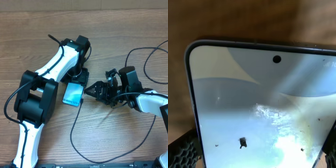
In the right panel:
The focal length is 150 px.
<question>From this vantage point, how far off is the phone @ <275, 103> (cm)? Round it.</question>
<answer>7 cm</answer>
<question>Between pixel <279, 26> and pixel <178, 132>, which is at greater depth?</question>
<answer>Pixel <178, 132></answer>
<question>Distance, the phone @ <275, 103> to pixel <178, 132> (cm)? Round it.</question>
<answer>7 cm</answer>
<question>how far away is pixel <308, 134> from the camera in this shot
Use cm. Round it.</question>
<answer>8 cm</answer>
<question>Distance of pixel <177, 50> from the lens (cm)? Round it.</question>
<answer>7 cm</answer>
